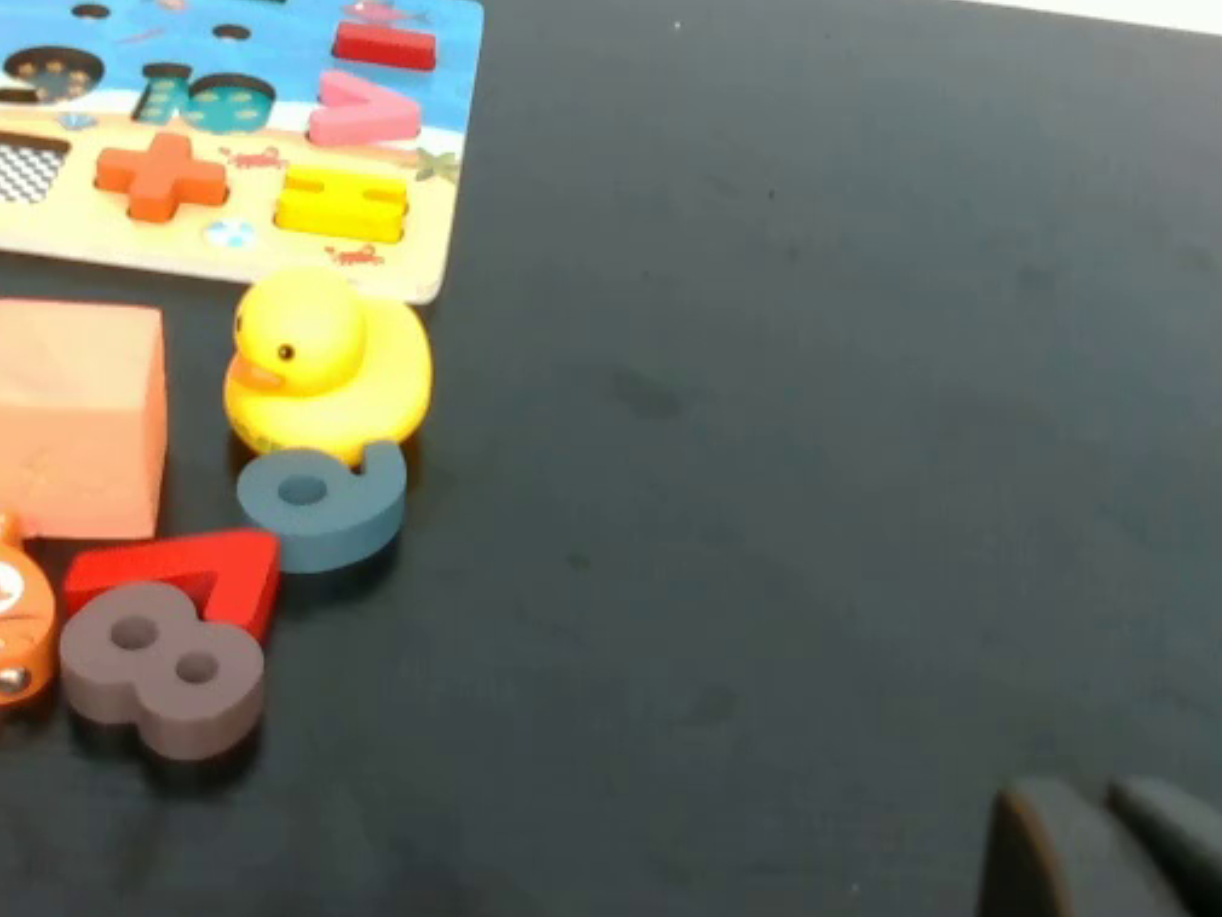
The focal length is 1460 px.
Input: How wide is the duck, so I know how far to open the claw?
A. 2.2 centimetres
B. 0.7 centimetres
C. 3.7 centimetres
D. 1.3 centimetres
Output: C. 3.7 centimetres
